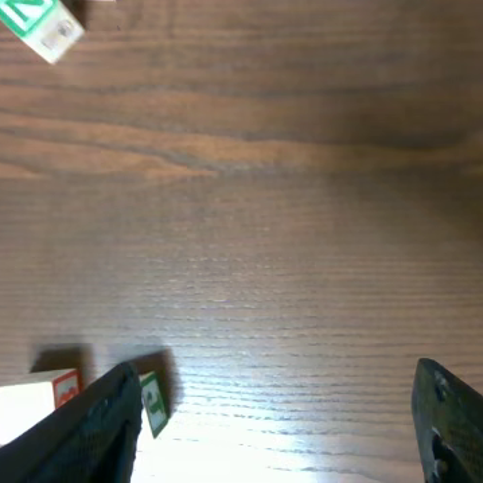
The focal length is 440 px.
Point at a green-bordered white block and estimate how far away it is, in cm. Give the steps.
Pixel: (152, 396)
Endpoints: (146, 374), (161, 429)
Size in the image = √((161 - 146)² + (429 - 374)²) = 57 px
True size ≈ 3.0 cm
Distance from the camera = focal length × true size / size in the image = 440 × 3.0 / 57 = 23.2 cm
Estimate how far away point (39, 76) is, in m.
0.263
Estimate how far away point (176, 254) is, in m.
0.253
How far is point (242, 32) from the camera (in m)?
0.258
